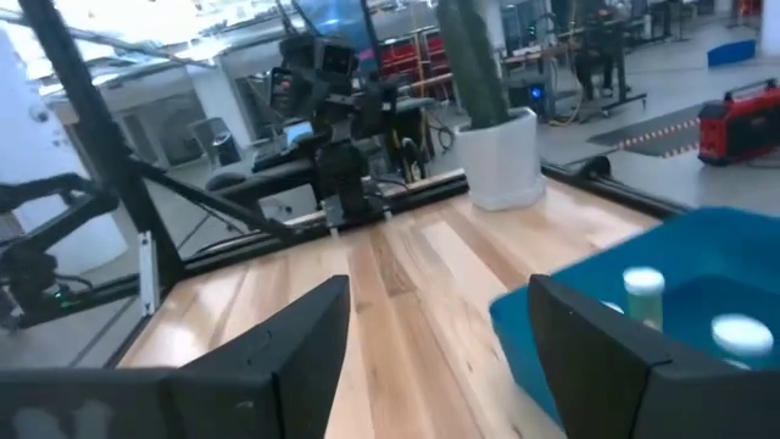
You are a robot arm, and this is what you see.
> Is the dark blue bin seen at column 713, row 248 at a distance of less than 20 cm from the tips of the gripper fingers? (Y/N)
N
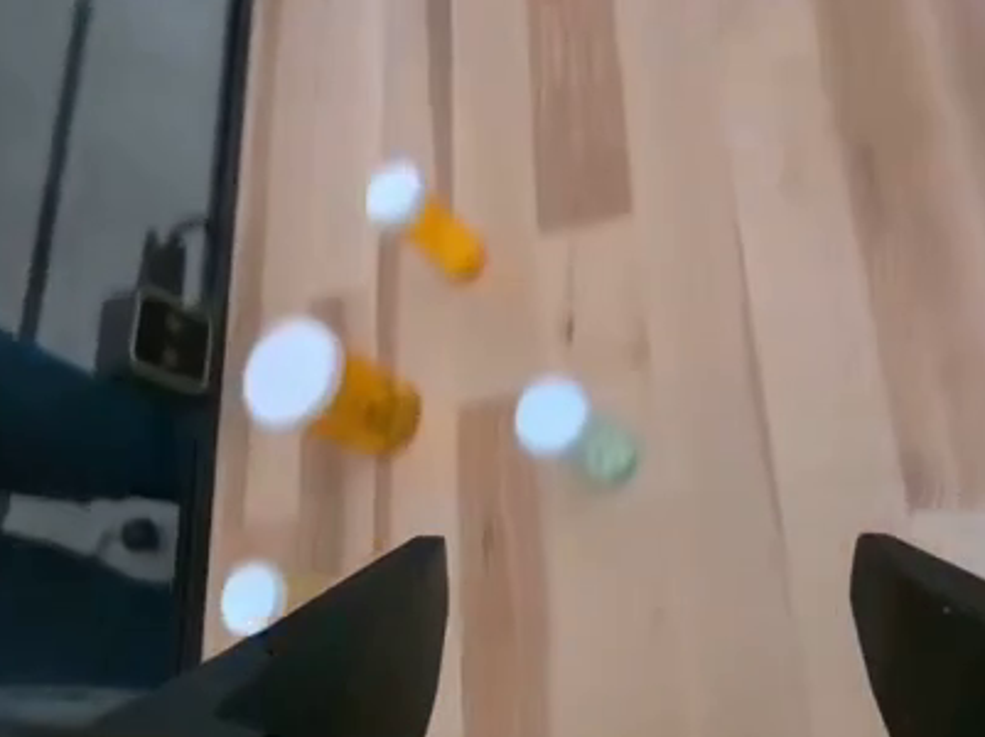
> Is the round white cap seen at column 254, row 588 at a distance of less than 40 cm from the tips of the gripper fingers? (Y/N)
Y
